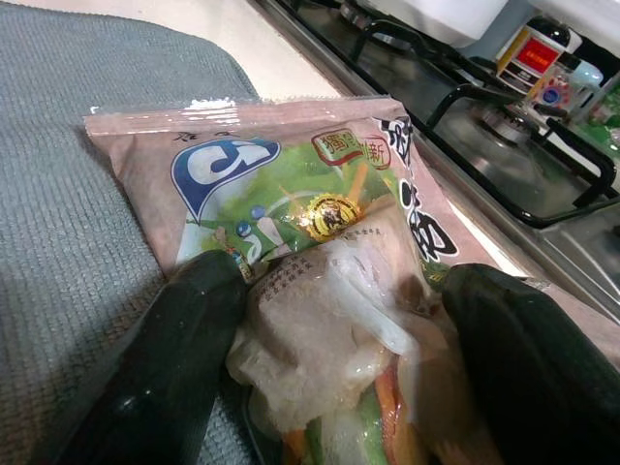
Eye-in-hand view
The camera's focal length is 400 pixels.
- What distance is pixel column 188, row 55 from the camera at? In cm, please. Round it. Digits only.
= 18
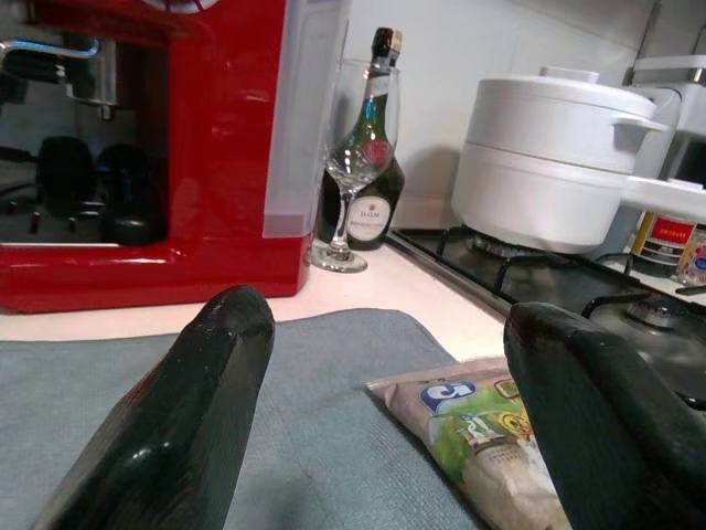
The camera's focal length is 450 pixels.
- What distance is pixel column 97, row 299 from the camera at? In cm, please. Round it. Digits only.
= 30
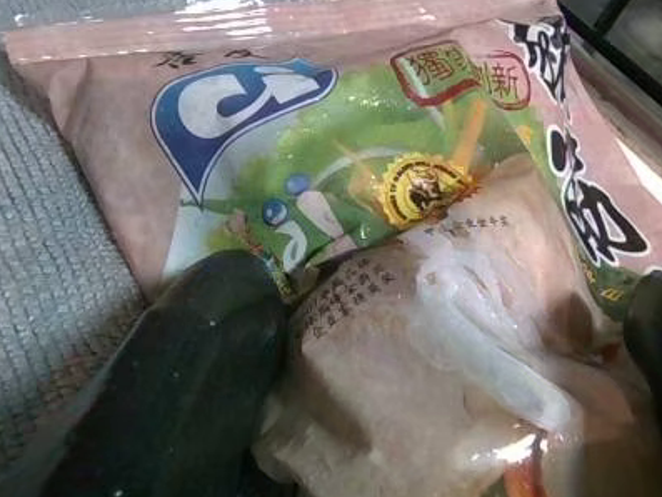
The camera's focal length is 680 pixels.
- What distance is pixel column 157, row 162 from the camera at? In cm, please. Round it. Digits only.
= 11
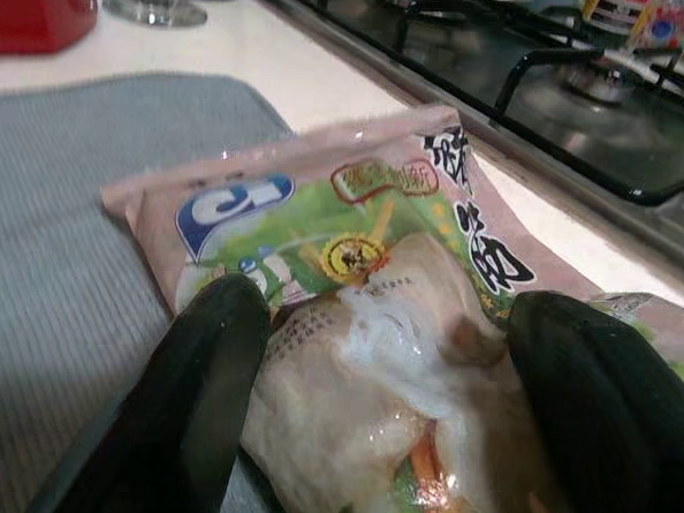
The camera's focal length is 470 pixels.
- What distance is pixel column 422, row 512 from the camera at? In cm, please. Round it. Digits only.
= 7
